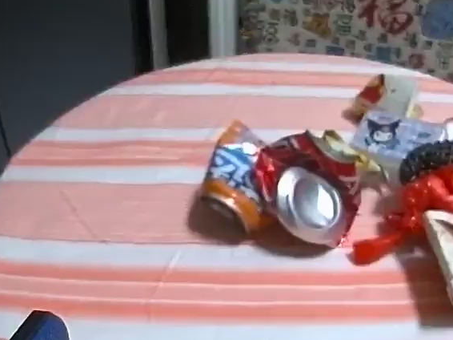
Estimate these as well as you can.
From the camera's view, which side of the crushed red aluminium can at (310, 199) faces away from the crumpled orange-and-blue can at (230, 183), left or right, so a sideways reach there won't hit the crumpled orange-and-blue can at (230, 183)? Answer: Right.
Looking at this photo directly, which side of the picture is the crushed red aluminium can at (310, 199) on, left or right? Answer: Right.
